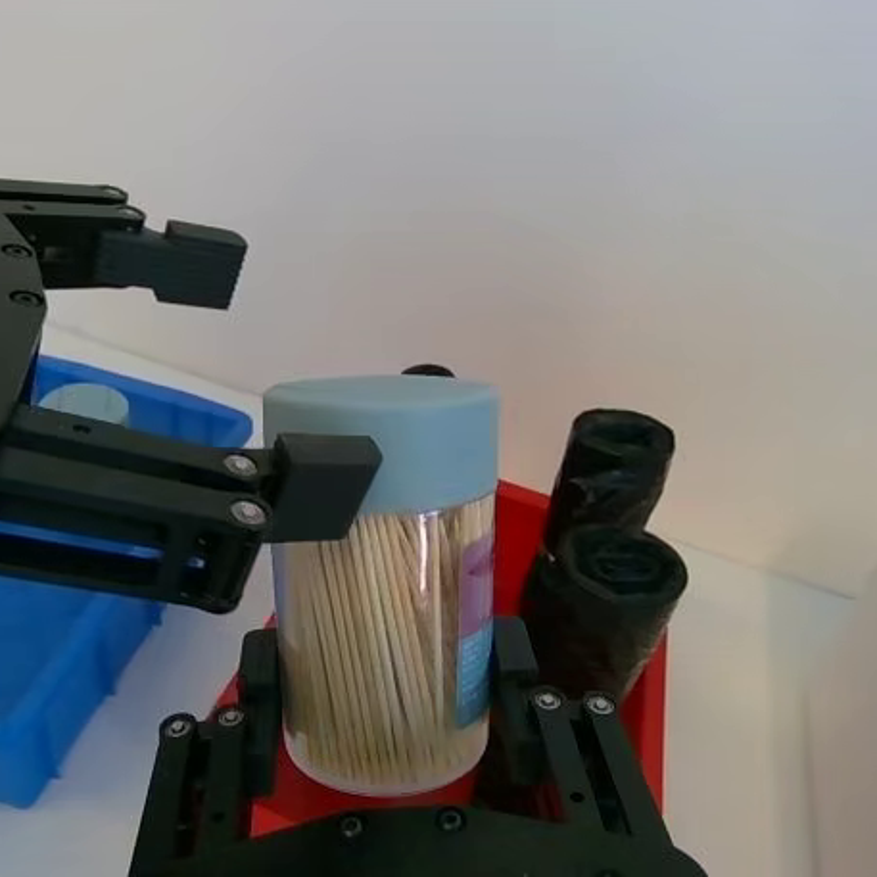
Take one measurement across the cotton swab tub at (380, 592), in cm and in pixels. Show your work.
True size ≈ 3.7 cm
Edges: (275, 592), (492, 578)
Size in pixels = √((492 - 275)² + (592 - 578)²) = 217 px
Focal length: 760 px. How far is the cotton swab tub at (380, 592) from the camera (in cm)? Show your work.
Depth = focal length · true size / size in pixels = 760 · 3.7 / 217 = 13.0 cm
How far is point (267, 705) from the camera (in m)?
0.127
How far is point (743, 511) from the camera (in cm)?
49.2
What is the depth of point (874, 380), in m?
0.421
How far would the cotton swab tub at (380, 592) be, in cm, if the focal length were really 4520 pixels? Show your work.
Depth = focal length · true size / size in pixels = 4520 · 3.7 / 217 = 77.1 cm
